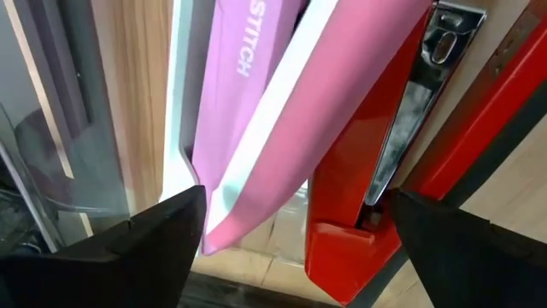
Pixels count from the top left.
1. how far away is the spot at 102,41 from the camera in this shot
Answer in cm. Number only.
13.8
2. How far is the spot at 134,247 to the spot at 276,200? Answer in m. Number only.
0.054
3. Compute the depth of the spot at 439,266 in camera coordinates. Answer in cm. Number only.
8.0
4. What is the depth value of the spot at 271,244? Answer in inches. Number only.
8.8
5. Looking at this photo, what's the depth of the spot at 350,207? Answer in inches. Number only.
4.8
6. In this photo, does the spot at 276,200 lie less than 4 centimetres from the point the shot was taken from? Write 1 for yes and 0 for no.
0
